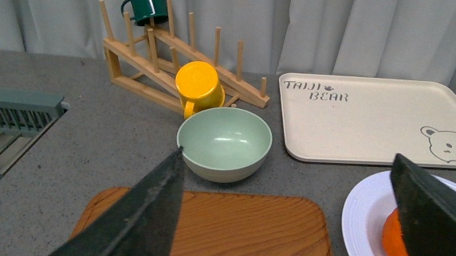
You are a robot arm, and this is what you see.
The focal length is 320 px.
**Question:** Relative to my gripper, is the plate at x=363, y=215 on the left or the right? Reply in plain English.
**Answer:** Compared with the jaws, the plate at x=363, y=215 is off to the right.

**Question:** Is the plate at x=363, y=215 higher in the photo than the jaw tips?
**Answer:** No.

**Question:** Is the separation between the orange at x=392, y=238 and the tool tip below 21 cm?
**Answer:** No

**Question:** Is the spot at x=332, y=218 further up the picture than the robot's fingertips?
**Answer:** No.

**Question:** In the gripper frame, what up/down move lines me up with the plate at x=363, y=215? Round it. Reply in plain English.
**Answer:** The gripper's vertical error to the plate at x=363, y=215, expressed in its own frame, is 25 cm down.

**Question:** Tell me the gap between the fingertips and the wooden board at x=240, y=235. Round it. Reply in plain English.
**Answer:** Straight-line range from the fingertips to the wooden board at x=240, y=235: 31 cm.

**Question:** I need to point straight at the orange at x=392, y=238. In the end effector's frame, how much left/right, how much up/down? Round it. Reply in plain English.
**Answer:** Aligning the claw with the orange at x=392, y=238 in the tool frame takes 14 cm to the right and 24 cm down.

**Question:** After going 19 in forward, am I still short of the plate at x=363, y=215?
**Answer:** No

